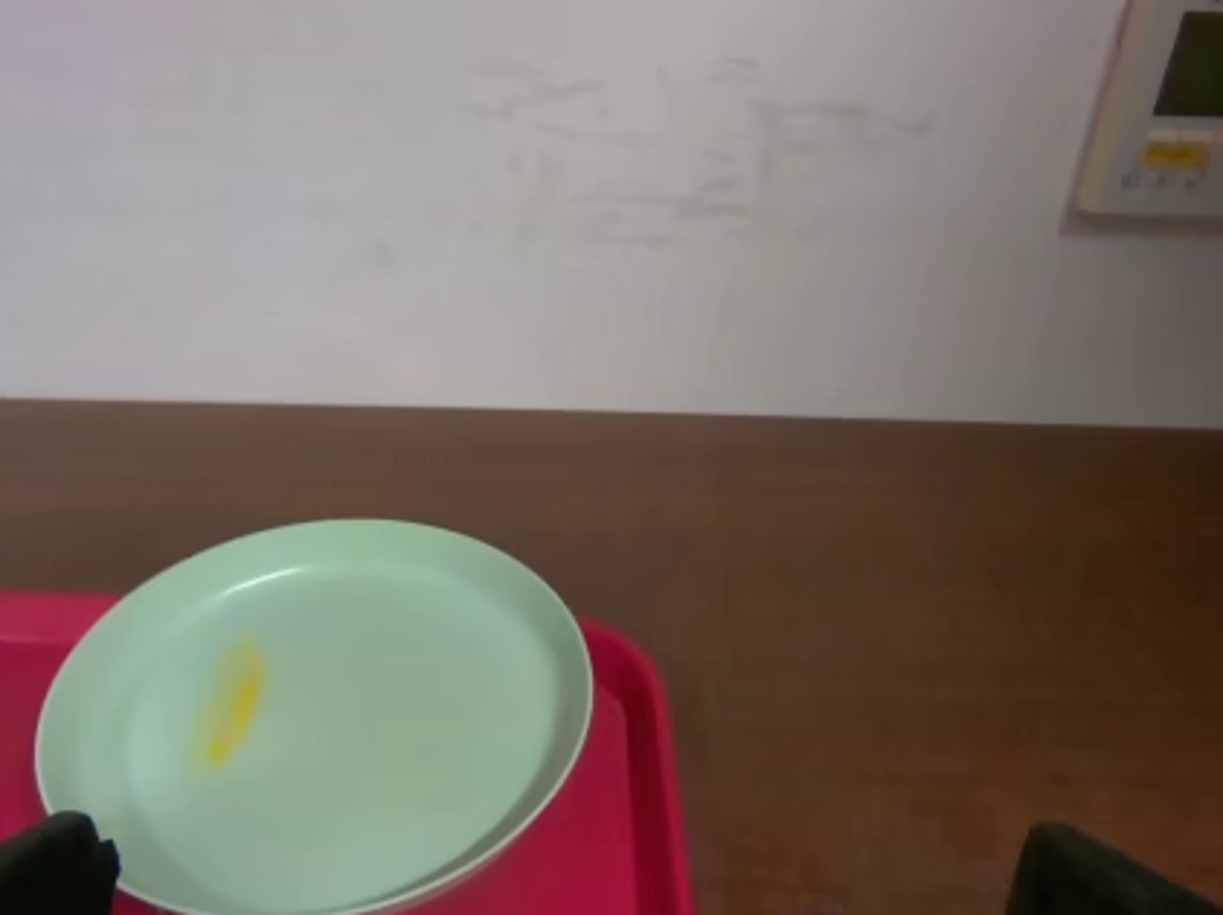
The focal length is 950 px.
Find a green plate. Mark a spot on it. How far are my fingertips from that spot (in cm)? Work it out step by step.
Where the fingertips would meet: at (553, 865), depth ≈ 9.5 cm
Green plate: at (294, 814), depth ≈ 30.9 cm
Ahead = object depth - fingertip depth = 30.9 - 9.5 = 21.4 cm
Right of the fingertips ≈ -8.5 cm
Down from the fingertips ≈ 6.2 cm
Total distance = √(ahead² + right² + down²) = √(21.4² + (-8.5)² + 6.2²) = 23.8 cm
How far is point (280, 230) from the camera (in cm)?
56.6
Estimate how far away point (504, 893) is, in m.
0.288
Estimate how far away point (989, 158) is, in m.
0.551
